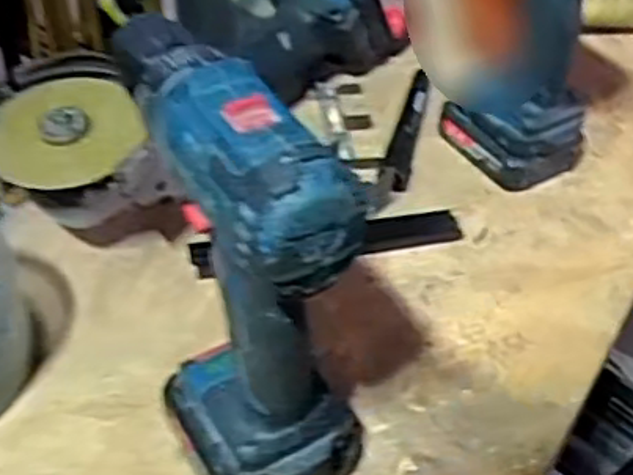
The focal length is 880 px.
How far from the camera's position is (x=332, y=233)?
1.000 feet

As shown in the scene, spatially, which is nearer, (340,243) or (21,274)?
(340,243)

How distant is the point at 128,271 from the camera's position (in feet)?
1.810

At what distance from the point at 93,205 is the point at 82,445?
139mm

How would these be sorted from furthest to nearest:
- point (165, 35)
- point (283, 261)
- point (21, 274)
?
point (21, 274) > point (165, 35) > point (283, 261)

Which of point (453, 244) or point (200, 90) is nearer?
point (200, 90)

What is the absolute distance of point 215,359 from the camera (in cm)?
43.8

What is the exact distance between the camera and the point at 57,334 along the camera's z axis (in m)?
0.517

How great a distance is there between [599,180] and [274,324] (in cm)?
36.3

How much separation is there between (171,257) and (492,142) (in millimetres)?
233

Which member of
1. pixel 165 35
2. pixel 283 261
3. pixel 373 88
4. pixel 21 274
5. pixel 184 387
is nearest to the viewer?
pixel 283 261

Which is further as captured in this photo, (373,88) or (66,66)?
(373,88)

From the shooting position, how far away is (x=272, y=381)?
0.380m

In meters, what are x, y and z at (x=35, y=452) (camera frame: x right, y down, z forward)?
(-0.146, 0.111, 0.462)

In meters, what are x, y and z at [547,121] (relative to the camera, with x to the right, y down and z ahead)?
(0.156, -0.078, 0.593)

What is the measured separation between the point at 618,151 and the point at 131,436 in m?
0.415

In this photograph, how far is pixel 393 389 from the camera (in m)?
0.495

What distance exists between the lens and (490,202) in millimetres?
608

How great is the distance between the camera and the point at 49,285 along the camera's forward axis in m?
0.543

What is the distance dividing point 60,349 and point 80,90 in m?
0.156

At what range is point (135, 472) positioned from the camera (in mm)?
452

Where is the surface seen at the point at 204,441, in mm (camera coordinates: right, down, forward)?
(-53, 98, 426)

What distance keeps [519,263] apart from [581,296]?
0.146 feet
